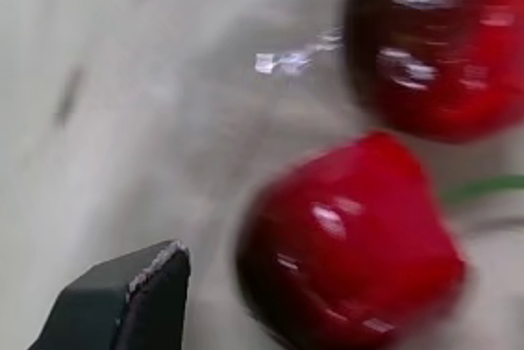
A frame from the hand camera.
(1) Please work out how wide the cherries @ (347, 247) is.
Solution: 2.9 centimeters
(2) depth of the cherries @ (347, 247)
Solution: 9.2 centimeters
